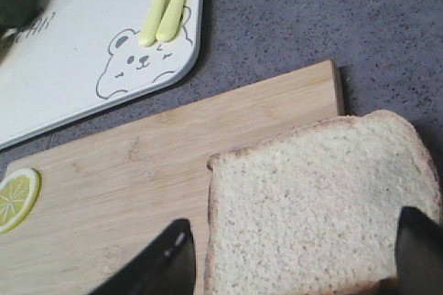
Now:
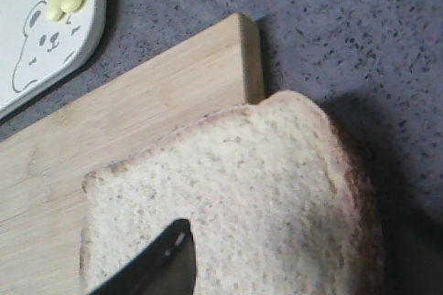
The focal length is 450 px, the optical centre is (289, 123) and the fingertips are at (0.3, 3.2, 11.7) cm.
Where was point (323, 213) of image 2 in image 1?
[412, 184]
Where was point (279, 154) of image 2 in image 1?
[378, 148]
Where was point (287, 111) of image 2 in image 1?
[384, 123]
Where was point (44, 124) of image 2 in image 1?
[145, 123]
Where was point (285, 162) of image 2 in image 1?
[383, 153]
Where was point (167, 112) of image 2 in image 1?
[269, 121]
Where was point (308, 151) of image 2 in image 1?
[400, 147]
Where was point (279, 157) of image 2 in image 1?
[378, 150]
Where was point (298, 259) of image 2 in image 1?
[395, 210]
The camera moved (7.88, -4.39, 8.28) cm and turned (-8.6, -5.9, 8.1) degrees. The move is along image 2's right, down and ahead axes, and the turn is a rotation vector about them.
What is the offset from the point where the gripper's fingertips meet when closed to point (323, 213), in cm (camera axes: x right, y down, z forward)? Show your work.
In image 1: (412, 184)
Lens distortion: small
With the camera's turn undone = (412, 184) rotated by (8.6, 5.9, -8.1) degrees = (465, 95)
Disparity in x = 465 - 323 = 142 px
Pixels from centre = 465 - 289 = 176 px
Depth = (focal length * move right - pixels from centre * move ahead) / disparity = (450 * 7.88 - 176 * 8.28) / 142 = (3546 - 1457.28) / 142 = 2088.72 / 142 = 14.7 cm
Right of the camera = (x - centre x) * depth / focal length = (323 - 289) * 14.7 / 450 = 1.1 cm
Down from the camera = (y - centre y) * depth / focal length = (213 - 123) * 14.7 / 450 = 2.9 cm
From the fingertips = (right, down, depth) - fingertips = (1.1, 2.9, 14.7) - (0.3, 3.2, 11.7) = (0.8, -0.3, 3.0) cm
Between the fingers? no
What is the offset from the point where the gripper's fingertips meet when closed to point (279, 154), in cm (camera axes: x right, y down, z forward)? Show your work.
In image 1: (378, 148)
Lens distortion: small
With the camera's turn undone = (378, 148) rotated by (8.6, 5.9, -8.1) degrees = (426, 64)
Disparity in x = 426 - 279 = 147 px
Pixels from centre = 426 - 289 = 137 px
Depth = (focal length * move right - pixels from centre * move ahead) / disparity = (450 * 7.88 - 137 * 8.28) / 147 = (3546 - 1134.36) / 147 = 2411.64 / 147 = 16.4 cm
Right of the camera = (x - centre x) * depth / focal length = (279 - 289) * 16.4 / 450 = -0.4 cm
Down from the camera = (y - centre y) * depth / focal length = (154 - 123) * 16.4 / 450 = 1.1 cm
From the fingertips = (right, down, depth) - fingertips = (-0.4, 1.1, 16.4) - (0.3, 3.2, 11.7) = (-0.7, -2.1, 4.7) cm
Between the fingers? no
